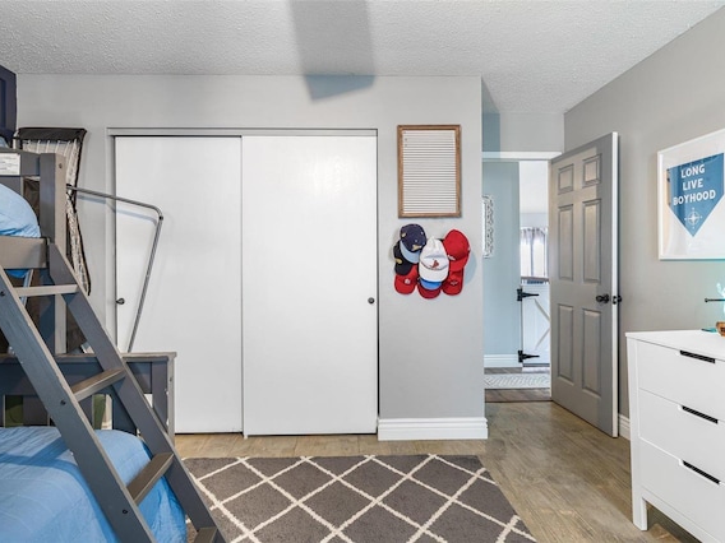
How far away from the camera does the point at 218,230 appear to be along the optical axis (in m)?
2.84

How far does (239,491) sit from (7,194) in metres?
1.66

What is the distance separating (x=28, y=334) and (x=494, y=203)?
4286 millimetres

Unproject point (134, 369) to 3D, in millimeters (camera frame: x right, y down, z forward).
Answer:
(-816, 349, 1461)

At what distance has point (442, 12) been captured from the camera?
2103mm

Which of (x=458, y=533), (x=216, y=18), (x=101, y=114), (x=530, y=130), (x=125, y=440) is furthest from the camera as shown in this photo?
(x=530, y=130)

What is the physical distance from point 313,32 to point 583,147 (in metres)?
2.08

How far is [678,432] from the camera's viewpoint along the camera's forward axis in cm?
166

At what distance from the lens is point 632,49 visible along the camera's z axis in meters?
2.51

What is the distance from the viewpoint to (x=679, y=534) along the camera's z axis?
5.93 feet

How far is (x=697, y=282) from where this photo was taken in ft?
7.51

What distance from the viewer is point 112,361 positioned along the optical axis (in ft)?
4.57

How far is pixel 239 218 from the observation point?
9.35 feet

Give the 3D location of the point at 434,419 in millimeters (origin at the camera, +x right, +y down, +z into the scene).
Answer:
(479, 997, 2813)

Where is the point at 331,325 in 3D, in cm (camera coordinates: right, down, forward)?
(-22, 37, 283)

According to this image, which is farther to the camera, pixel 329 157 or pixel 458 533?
pixel 329 157

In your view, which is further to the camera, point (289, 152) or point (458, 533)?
point (289, 152)

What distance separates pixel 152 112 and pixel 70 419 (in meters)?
2.33

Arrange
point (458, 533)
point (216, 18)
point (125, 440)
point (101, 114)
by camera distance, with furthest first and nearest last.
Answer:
point (101, 114) > point (216, 18) > point (458, 533) > point (125, 440)

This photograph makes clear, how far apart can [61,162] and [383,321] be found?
6.47 ft

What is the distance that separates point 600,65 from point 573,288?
1542 mm

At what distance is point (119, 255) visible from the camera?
2781mm
